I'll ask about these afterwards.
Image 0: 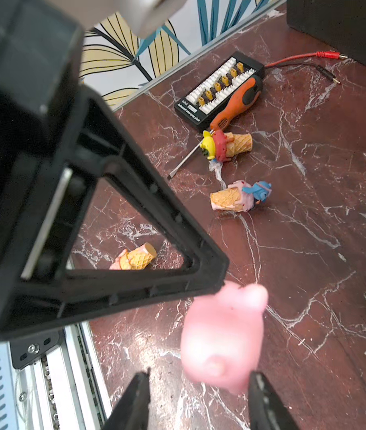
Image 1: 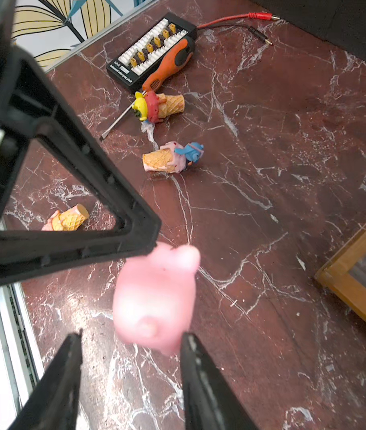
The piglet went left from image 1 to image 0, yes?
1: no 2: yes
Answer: 1: no
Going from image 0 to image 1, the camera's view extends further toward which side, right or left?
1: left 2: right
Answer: 2: right
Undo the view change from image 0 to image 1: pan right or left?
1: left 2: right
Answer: 1: left
